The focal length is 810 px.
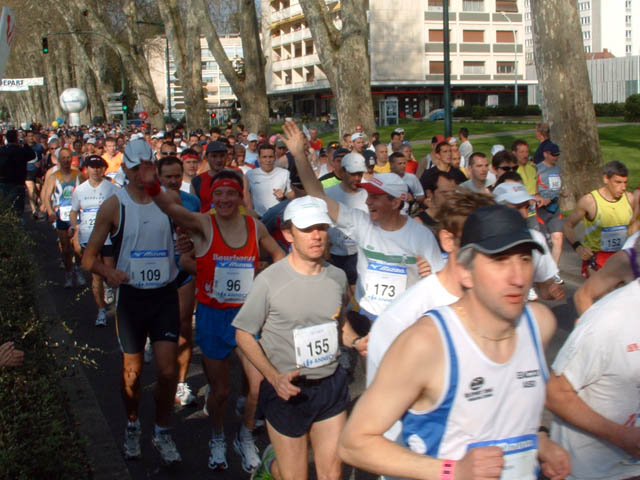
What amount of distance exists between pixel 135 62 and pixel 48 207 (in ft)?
88.1

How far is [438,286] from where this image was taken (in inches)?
132

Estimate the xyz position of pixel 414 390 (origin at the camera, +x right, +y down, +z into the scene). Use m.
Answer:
(0.28, 0.44, 2.37)

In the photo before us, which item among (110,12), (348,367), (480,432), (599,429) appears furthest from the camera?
(110,12)

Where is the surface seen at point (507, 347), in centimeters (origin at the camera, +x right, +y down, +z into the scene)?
(58, 33, 251)

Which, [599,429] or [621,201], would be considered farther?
[621,201]

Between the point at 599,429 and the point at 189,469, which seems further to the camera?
the point at 189,469

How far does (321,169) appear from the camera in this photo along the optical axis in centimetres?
1410

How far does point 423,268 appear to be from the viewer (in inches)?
197

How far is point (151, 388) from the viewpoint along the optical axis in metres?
6.98

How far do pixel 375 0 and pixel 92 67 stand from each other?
34189mm

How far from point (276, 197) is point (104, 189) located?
2132 mm

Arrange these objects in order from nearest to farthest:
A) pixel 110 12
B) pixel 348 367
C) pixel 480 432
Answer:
1. pixel 480 432
2. pixel 348 367
3. pixel 110 12

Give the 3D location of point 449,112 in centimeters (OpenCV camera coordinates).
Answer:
(324, -319, 2022)

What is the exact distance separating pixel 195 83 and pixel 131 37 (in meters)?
8.85

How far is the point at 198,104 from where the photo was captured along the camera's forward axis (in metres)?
31.7

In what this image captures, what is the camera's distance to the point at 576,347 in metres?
3.02

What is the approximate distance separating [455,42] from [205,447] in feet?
256

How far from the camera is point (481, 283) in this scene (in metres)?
2.40

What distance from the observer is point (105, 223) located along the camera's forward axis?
18.5 ft

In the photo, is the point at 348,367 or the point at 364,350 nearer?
the point at 364,350

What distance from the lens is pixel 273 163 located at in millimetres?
10562

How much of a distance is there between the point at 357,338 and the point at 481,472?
216 centimetres
